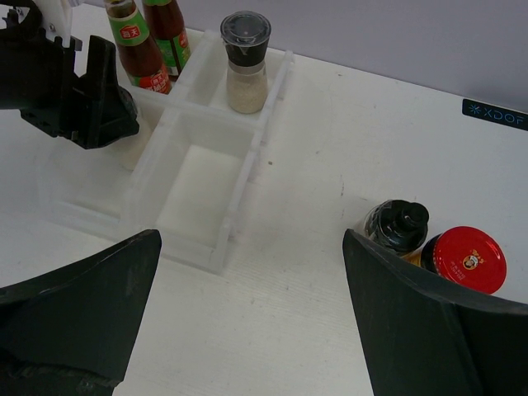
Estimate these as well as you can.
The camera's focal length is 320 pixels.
Input: Is the white tray at [202, 182] less than 8 in from where the fingers end? True or false?
Output: false
